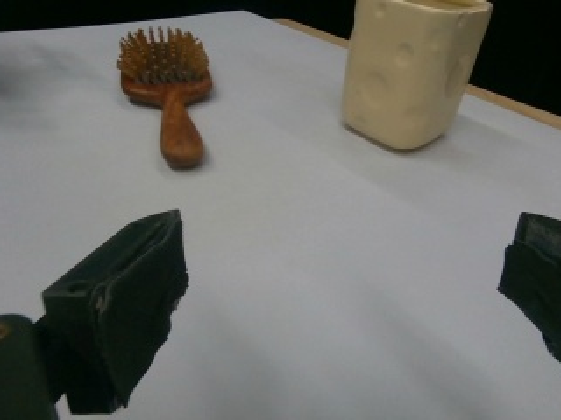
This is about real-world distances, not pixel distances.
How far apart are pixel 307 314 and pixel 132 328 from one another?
0.412 feet

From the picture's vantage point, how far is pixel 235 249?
220 mm

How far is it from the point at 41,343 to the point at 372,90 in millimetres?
284

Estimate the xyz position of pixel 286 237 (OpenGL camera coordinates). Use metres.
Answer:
(0.004, -0.016, -0.230)

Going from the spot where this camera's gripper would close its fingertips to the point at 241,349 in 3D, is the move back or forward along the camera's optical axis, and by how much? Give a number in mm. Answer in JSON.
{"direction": "forward", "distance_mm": 60}

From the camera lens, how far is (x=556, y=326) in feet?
0.23

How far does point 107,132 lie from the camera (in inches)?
12.58

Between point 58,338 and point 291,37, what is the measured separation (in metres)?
0.58

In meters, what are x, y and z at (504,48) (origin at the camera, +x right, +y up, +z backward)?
(0.950, 0.690, -1.546)

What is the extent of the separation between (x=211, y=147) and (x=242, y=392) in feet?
0.66

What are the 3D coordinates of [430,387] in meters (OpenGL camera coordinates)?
(0.064, -0.076, -0.159)

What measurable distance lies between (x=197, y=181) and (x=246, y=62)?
0.26 m

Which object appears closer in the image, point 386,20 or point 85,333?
point 85,333

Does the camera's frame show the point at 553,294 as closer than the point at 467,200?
Yes

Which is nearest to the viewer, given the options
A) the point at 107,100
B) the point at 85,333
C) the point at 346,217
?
the point at 85,333

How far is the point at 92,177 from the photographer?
0.881 feet

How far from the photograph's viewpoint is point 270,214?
0.25 meters

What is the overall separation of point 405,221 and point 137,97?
0.849 feet

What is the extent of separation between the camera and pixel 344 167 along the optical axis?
0.29 m

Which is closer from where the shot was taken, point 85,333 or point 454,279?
point 85,333

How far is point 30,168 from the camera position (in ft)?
0.90

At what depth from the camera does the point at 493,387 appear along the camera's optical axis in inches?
6.26

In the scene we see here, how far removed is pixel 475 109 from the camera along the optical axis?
397 millimetres

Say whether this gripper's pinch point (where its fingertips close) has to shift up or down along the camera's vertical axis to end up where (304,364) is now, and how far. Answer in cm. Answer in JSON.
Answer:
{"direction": "down", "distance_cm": 6.1}

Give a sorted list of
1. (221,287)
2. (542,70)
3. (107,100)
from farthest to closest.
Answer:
(542,70) > (107,100) > (221,287)

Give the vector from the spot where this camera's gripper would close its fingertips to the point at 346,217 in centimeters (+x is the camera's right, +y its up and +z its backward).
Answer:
(2.6, 0.1, -13.4)

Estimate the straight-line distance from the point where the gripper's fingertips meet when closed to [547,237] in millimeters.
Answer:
55
